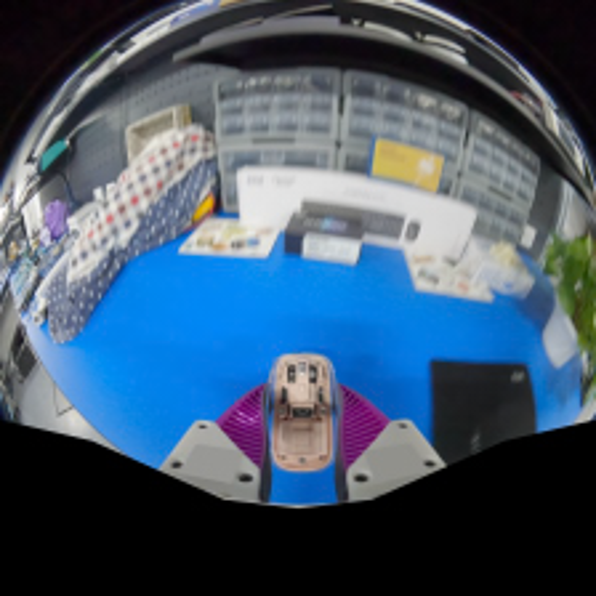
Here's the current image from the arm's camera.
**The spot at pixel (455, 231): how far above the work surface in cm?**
~7.4 cm.

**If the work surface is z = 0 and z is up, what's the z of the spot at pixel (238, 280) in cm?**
~0.0 cm.

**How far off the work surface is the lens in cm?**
~26.0 cm.

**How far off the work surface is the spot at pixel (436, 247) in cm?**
~2.1 cm.

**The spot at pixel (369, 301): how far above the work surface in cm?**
~0.0 cm.

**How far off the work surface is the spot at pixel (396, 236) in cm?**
~2.9 cm.

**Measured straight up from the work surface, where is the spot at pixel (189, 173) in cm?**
~14.3 cm.

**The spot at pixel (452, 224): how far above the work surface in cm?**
~8.9 cm.

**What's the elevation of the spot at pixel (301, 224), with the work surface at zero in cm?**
~5.4 cm.

